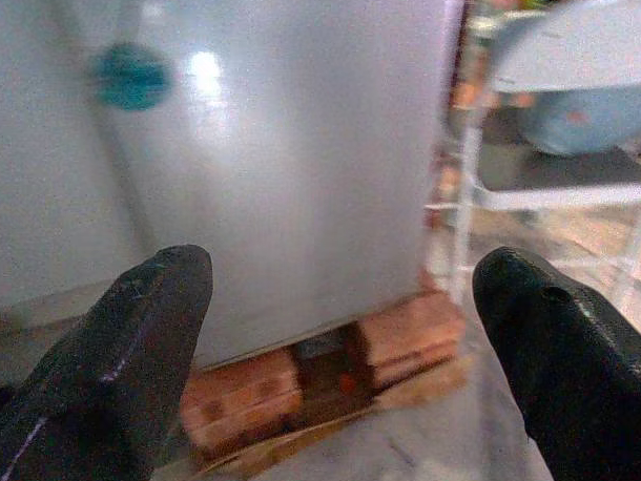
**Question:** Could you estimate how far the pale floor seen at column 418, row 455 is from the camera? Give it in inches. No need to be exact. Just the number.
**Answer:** 33

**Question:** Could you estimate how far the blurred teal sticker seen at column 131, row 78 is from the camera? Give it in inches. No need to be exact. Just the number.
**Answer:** 18

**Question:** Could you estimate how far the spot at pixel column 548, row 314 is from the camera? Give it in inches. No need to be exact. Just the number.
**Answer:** 3

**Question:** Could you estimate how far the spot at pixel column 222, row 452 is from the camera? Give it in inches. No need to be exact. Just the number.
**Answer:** 33

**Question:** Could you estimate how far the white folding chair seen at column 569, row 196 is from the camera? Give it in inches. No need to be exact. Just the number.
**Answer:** 33

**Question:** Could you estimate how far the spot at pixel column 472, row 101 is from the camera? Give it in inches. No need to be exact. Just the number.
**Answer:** 32

